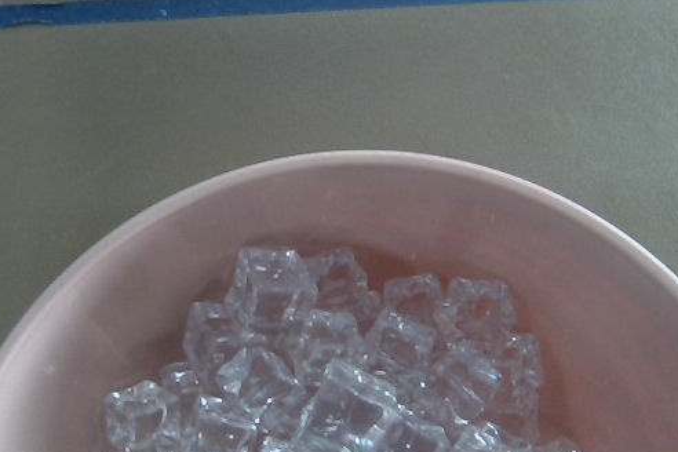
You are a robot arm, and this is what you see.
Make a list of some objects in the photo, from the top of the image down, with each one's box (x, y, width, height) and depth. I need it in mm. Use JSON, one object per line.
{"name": "clear plastic ice cube", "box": [225, 247, 92, 85], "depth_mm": 200}
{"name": "clear plastic ice cube", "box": [306, 248, 74, 81], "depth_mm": 207}
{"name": "clear plastic ice cube", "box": [383, 274, 61, 51], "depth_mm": 208}
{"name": "clear plastic ice cube", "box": [437, 278, 80, 65], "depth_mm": 204}
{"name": "clear plastic ice cube", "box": [182, 302, 61, 89], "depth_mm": 205}
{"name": "clear plastic ice cube", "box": [291, 309, 73, 80], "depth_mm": 201}
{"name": "clear plastic ice cube", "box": [365, 309, 72, 67], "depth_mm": 202}
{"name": "clear plastic ice cube", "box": [161, 362, 42, 67], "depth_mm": 208}
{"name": "clear plastic ice cube", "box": [105, 380, 76, 71], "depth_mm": 205}

